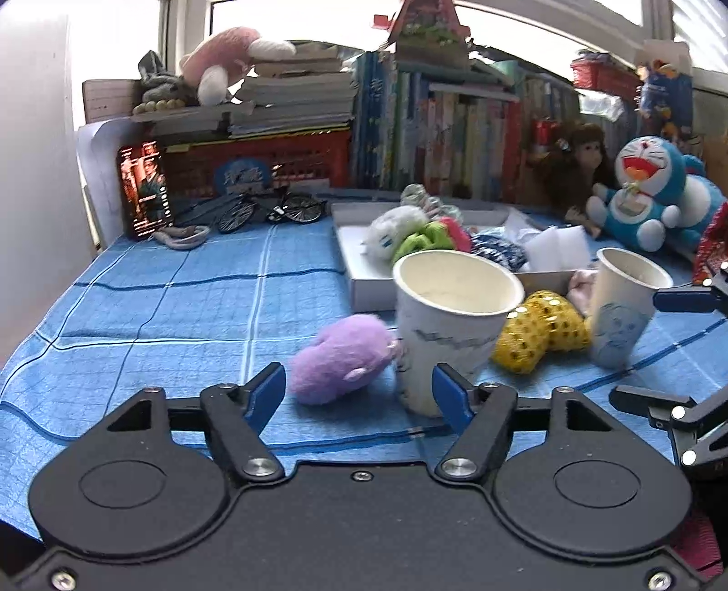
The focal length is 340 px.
Looking at this photo, would you say the spot at 230,365 is nearer to the camera than the spot at 346,346? (Y/N)
N

Looking at this photo, would you say the spot at 119,350 is nearer to the camera than the spot at 255,104? (Y/N)
Y

Looking at this photo, would you say the spot at 570,223 is nearer to the camera than the spot at 581,253? (Y/N)
N

Length of the straight line joining the spot at 346,346 and the spot at 230,365?
Somewhere around 3.9 in.

Need depth of the spot at 210,131 from the camera.
The spot at 210,131 sits about 19.9 in away.

